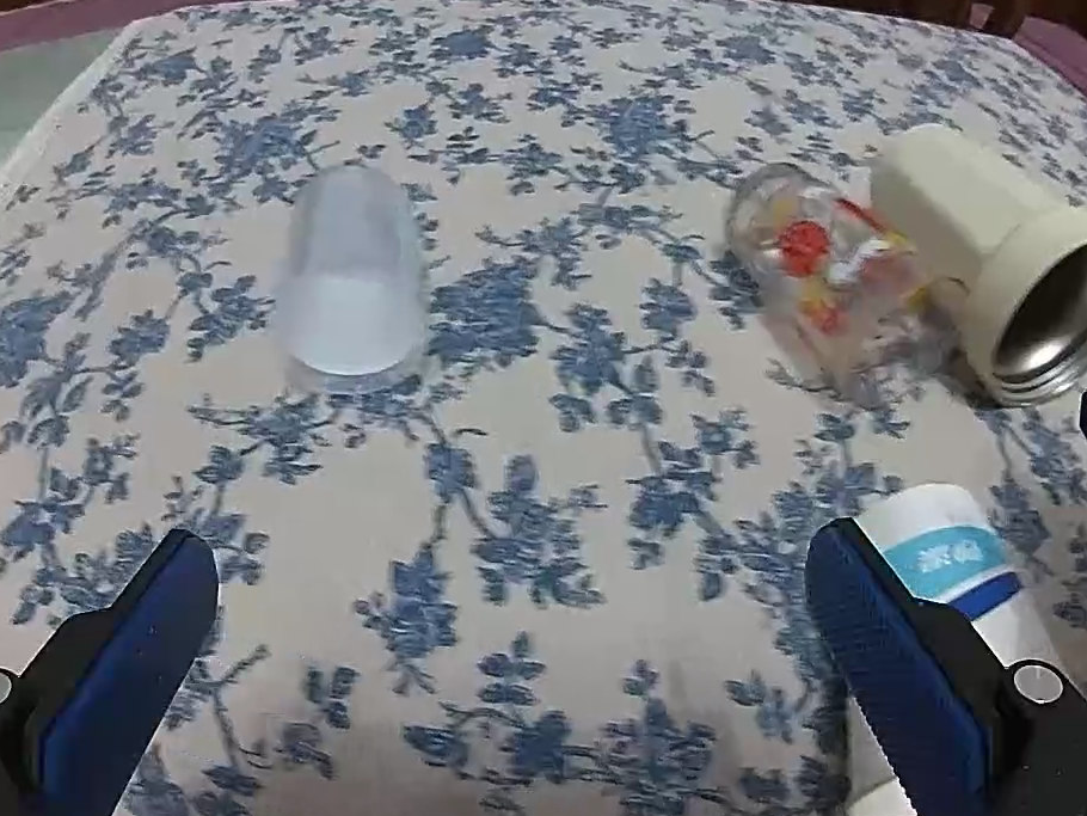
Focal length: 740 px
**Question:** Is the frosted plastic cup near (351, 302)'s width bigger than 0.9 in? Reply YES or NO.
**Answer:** YES

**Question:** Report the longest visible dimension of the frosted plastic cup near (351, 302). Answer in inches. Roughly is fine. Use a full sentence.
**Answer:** At its longest, the frosted plastic cup near (351, 302) measures roughly 4 in.

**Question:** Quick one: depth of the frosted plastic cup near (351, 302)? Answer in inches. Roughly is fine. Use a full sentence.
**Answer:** The frosted plastic cup near (351, 302) lies at roughly 10 in from the camera.

